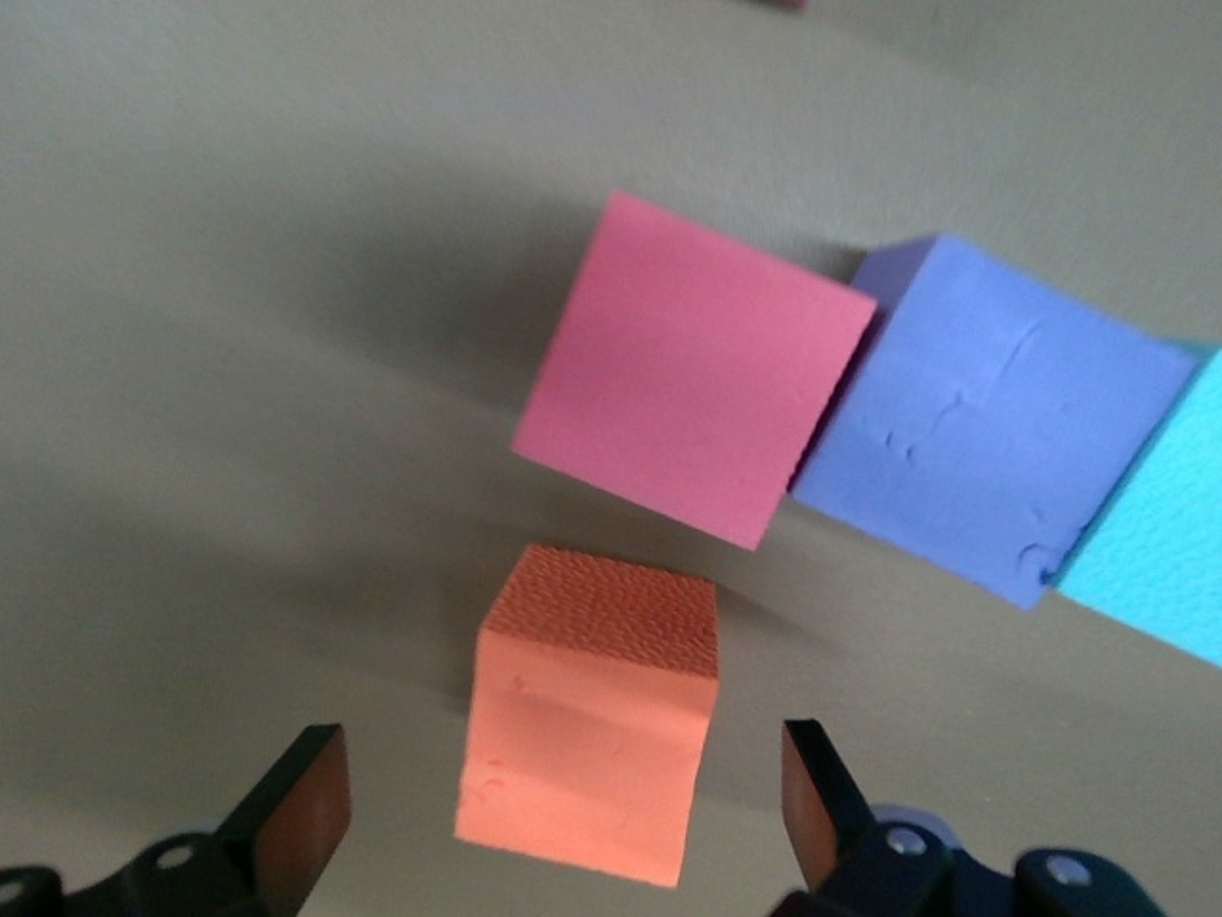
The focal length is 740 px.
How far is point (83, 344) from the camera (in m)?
0.228
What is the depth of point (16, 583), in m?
0.252
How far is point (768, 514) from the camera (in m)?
0.162
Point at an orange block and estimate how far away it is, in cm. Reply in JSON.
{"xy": [596, 654], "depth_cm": 17.8}
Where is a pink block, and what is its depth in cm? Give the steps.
Position in the image: (701, 352)
Opposite edges: (637, 502), (745, 245)
Size in the image = √((745 - 637)² + (502 - 245)²) = 279 px
Actual size ≈ 5.9 cm
Distance = focal length · actual size / size in the image = 740 · 5.9 / 279 = 15.6 cm
